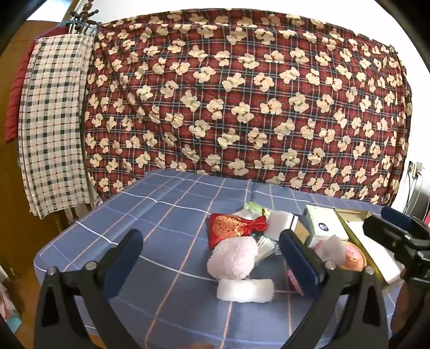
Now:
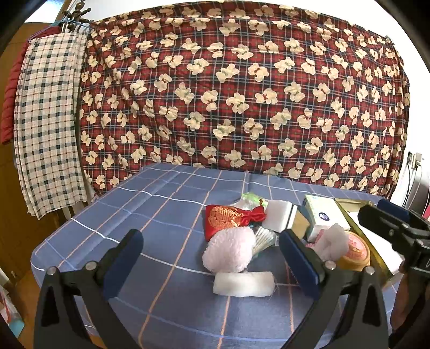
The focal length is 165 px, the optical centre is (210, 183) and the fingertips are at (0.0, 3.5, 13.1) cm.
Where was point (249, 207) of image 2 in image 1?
[252, 216]
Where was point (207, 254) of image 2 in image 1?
[211, 261]
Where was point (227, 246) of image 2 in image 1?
[231, 254]
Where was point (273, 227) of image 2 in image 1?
[275, 236]
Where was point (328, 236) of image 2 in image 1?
[326, 247]
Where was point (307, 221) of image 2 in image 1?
[307, 231]
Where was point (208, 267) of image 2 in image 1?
[212, 274]
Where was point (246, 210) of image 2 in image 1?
[248, 219]
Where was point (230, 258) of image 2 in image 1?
[233, 266]
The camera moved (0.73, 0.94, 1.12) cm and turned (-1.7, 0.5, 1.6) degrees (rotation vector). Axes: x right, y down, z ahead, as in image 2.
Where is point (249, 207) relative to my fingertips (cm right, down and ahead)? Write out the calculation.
Same point in image 1: (252, 216)
Lens distortion: small
Without the rotation = (252, 216) rotated by (1.7, -0.5, -1.6) degrees = (251, 210)
Disparity in y = 210 - 207 = 3 px, too small to triangulate
Depth by eye ≈ 34.0 cm
Right of the camera ≈ 8.3 cm
Down from the camera ≈ 5.0 cm
Offset = (right, down, depth) - fingertips = (8.3, 5.0, 34.0) - (0.0, 3.5, 13.1) = (8.3, 1.5, 20.9) cm
Between the fingers? no
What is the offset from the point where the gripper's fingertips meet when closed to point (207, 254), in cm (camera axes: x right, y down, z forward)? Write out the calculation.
Same point in image 1: (211, 261)
Lens distortion: small
Without the rotation = (211, 261) rotated by (1.7, -0.5, -1.6) degrees = (212, 255)
Disparity in x = 212 - 207 = 5 px, too small to triangulate
Depth by eye ≈ 20.9 cm
Right of the camera ≈ -0.4 cm
Down from the camera ≈ 9.6 cm
Offset = (right, down, depth) - fingertips = (-0.4, 9.6, 20.9) - (0.0, 3.5, 13.1) = (-0.4, 6.1, 7.8) cm
Between the fingers? no
